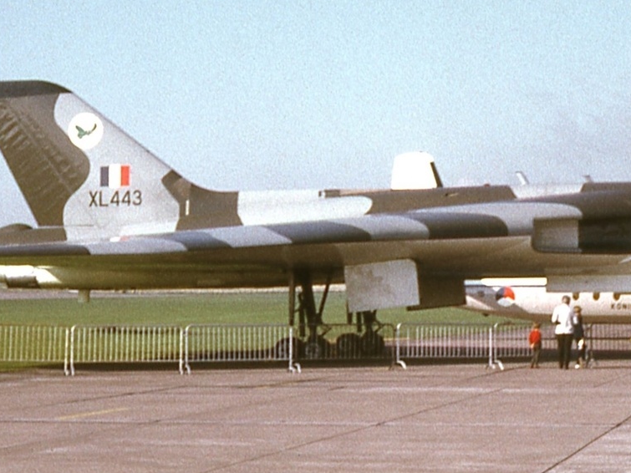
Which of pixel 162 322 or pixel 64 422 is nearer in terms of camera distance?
pixel 64 422

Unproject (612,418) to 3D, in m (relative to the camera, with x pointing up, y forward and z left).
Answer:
(-1.89, 13.36, -3.09)

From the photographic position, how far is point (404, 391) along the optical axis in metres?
17.4

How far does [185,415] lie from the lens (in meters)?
14.4

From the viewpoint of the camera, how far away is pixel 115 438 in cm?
1215

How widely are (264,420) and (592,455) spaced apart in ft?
14.3

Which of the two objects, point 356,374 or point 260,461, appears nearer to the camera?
point 260,461

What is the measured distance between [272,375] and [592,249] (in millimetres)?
6450

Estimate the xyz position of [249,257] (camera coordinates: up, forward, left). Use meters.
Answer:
(-0.40, 24.39, 1.23)

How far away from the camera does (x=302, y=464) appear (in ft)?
33.2

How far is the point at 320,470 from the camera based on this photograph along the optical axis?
9715 millimetres

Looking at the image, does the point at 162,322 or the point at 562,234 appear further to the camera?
the point at 162,322

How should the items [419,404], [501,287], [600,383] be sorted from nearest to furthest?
[419,404]
[600,383]
[501,287]

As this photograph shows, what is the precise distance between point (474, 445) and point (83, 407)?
19.7ft

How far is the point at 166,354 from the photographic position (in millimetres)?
29693

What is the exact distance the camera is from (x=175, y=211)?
86.5ft

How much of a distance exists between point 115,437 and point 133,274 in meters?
13.5

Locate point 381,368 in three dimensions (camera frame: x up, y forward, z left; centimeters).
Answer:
(-237, 2314, -118)

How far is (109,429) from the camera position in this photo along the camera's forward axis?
508 inches

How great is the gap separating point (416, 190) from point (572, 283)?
3576 mm

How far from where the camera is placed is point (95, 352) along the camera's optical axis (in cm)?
3106

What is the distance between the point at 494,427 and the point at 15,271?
15789 millimetres

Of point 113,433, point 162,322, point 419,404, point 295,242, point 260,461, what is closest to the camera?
point 260,461
